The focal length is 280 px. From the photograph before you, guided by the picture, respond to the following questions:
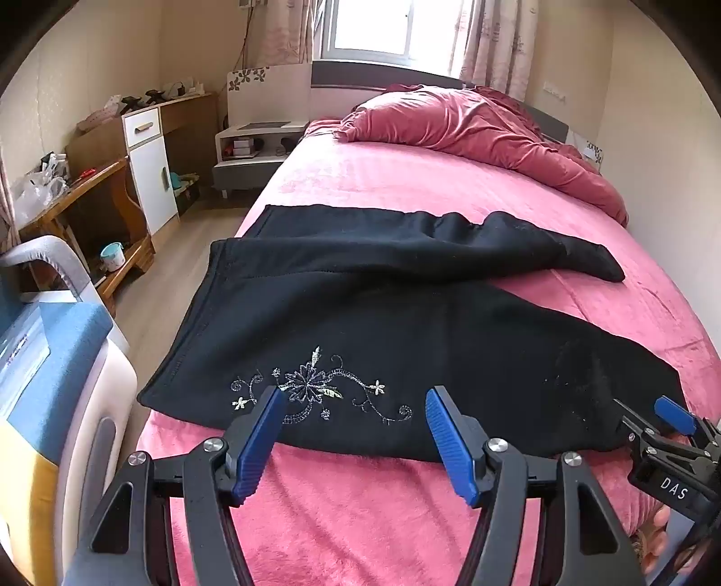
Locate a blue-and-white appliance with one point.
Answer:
(54, 383)

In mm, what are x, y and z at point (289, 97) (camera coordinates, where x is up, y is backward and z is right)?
(1348, -1311, -412)

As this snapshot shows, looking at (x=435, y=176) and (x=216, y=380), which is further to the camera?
(x=435, y=176)

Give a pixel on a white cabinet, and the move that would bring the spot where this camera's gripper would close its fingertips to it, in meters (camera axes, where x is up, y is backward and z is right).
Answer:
(149,167), offset (0.734, -0.786, -0.986)

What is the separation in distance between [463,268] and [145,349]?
3.165 feet

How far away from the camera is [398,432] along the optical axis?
8.28 inches

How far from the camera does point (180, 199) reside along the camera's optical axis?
4.443 ft

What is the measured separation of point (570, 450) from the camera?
0.633ft

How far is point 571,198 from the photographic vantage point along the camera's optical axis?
0.92 metres

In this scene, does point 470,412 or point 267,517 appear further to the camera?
point 470,412

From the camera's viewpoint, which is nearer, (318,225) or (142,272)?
(318,225)

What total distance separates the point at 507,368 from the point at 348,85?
1.75 meters

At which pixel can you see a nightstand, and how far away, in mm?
(253, 149), 1406 mm

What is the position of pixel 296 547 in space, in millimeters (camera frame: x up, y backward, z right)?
(-171, -145, -43)

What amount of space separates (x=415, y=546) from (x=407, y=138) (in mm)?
1149

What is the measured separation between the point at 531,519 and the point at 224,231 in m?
1.50

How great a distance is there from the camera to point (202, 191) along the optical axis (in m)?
1.57

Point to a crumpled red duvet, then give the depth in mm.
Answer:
(473, 126), 877 mm

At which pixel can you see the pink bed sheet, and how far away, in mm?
(406, 505), 173 mm

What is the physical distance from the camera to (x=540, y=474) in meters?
0.06

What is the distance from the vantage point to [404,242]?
1.085 ft

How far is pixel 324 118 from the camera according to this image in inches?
53.17
